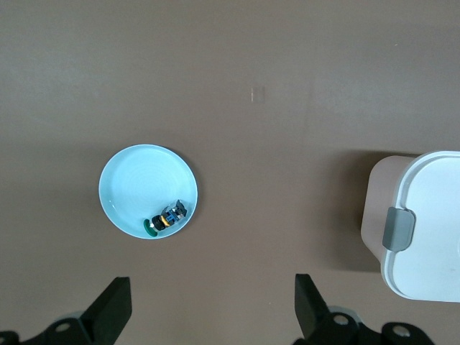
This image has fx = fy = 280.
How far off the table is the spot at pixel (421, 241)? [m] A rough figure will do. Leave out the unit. 0.16
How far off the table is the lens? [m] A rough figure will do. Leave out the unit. 0.53
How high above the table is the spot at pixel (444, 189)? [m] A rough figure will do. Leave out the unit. 0.16
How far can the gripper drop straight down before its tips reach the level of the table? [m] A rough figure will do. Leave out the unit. 0.38
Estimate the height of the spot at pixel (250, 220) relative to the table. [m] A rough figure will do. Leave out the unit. 0.00
